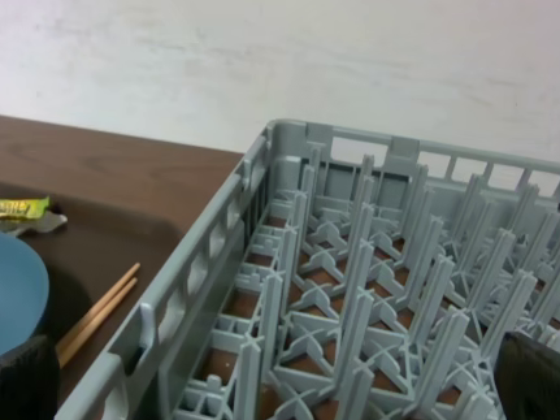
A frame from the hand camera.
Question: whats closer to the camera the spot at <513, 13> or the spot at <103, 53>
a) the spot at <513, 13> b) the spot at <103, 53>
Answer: a

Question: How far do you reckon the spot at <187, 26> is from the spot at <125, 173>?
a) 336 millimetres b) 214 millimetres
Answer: b

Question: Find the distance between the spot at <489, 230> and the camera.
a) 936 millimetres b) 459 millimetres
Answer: b

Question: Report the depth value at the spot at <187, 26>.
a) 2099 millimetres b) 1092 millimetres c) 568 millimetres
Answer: c

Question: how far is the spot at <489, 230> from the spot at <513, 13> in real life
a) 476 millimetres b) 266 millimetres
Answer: b

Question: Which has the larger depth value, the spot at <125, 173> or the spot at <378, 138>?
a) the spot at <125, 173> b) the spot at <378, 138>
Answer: a

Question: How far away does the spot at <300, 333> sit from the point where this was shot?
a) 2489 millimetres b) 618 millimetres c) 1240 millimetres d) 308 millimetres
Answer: d

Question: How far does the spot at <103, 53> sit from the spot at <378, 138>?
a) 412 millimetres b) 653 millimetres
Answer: a

